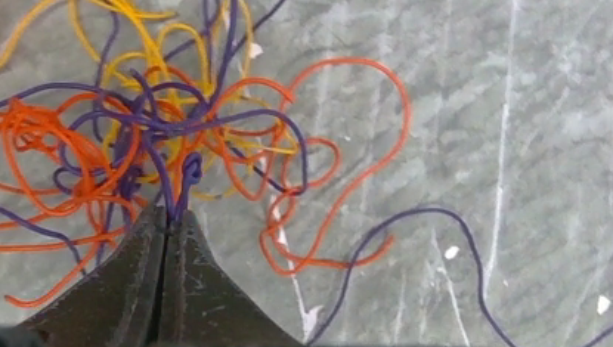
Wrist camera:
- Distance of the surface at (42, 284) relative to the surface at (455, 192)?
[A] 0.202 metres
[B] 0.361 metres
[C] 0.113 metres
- A
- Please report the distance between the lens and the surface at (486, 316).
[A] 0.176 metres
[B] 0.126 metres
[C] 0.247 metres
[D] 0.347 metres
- D
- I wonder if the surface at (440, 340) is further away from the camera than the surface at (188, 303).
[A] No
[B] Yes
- B
